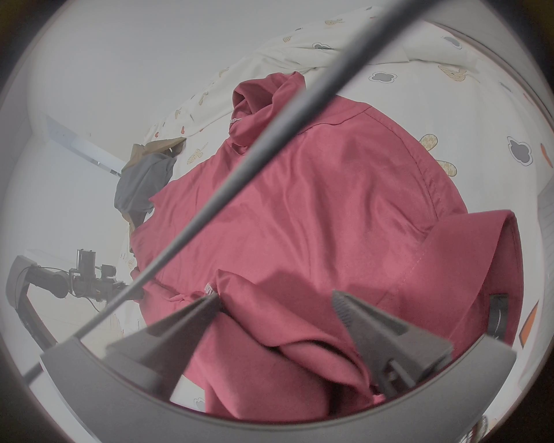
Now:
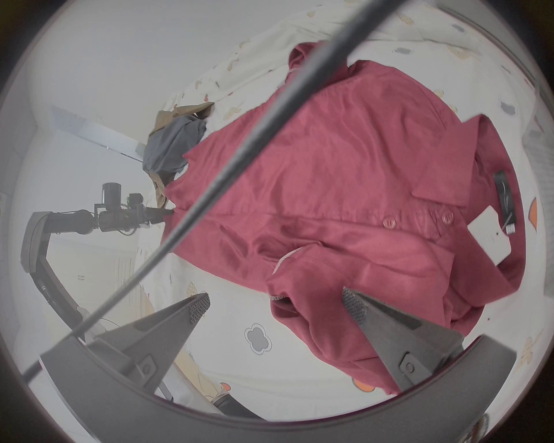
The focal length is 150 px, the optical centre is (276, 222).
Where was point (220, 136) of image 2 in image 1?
[177, 187]
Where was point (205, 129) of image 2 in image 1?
[172, 170]
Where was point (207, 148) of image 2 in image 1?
[166, 199]
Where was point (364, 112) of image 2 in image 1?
[310, 186]
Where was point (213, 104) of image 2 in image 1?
[185, 140]
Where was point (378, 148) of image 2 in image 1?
[318, 252]
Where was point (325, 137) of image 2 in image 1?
[259, 220]
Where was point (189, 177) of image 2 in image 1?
[152, 225]
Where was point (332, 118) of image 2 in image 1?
[272, 191]
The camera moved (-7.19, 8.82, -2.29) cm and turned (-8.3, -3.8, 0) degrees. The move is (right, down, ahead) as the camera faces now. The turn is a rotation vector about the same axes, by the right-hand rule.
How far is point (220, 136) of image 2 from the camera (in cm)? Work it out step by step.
Same point in image 1: (177, 187)
Lens distortion: too large to triangulate
Estimated depth ≈ 31.7 cm
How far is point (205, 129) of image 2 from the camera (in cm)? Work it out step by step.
Same point in image 1: (172, 170)
Lens distortion: too large to triangulate
Estimated depth ≈ 46.8 cm
